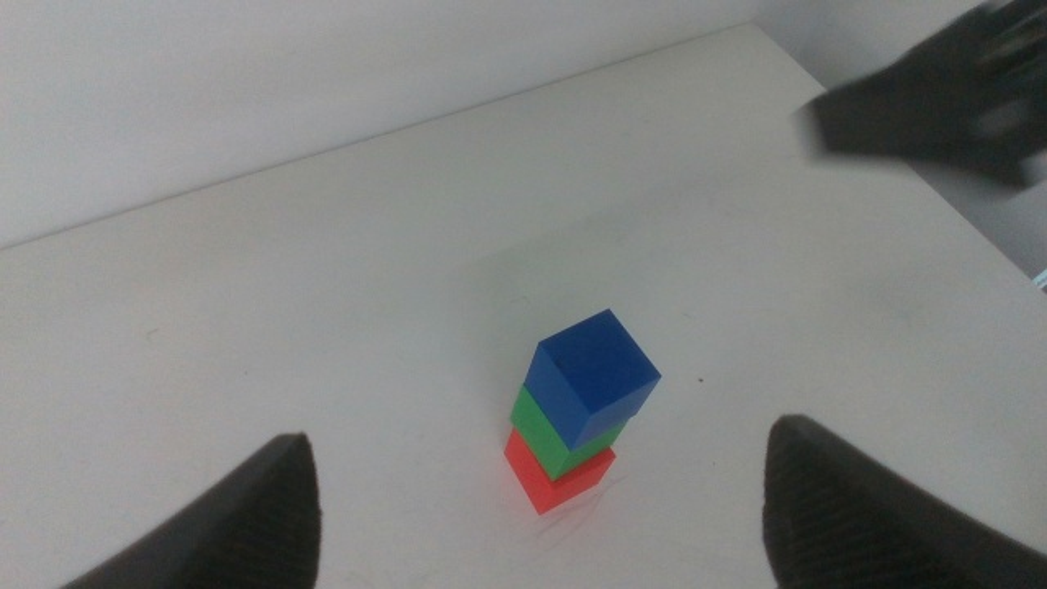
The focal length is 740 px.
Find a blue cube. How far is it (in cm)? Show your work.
Pixel: (594, 377)
Endpoints: (542, 408), (636, 345)
Apparent span = √((636 - 542)² + (408 - 345)²) = 113 px
Physical span ≈ 6.5 cm
Depth = focal length × physical span / apparent span = 740 × 6.5 / 113 = 42.6 cm
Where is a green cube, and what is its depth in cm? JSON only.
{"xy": [558, 458], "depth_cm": 43.7}
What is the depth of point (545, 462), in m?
0.46
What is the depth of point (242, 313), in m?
0.58
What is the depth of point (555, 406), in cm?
41.6
